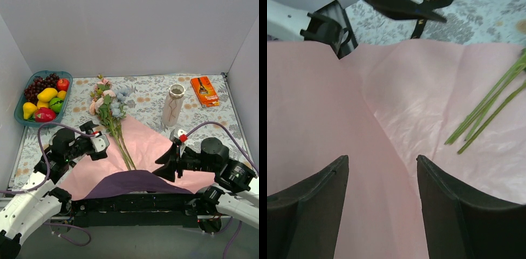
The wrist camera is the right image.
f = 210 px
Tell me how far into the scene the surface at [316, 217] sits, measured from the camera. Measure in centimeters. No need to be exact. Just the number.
8
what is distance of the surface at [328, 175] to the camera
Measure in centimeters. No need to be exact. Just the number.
10
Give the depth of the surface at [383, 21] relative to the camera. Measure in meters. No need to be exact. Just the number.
0.57
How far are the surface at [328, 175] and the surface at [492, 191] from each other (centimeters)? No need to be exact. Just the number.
30
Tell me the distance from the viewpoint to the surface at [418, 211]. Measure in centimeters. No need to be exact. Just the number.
35
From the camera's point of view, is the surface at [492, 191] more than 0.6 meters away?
No
